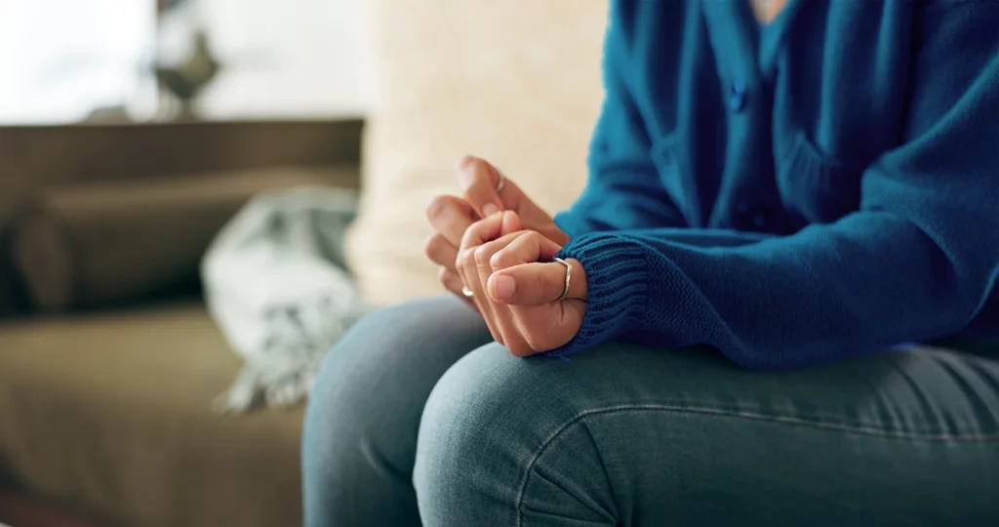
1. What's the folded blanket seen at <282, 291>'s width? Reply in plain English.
Something like 0.38 metres.
